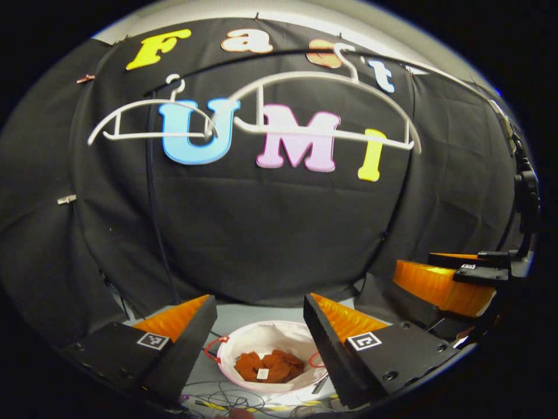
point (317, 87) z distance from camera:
668 mm
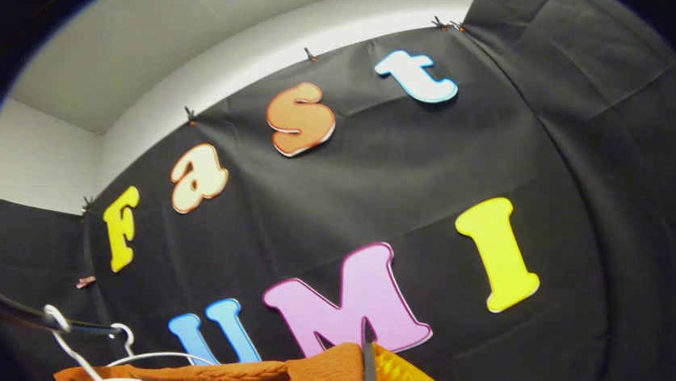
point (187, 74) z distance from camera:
1297 mm
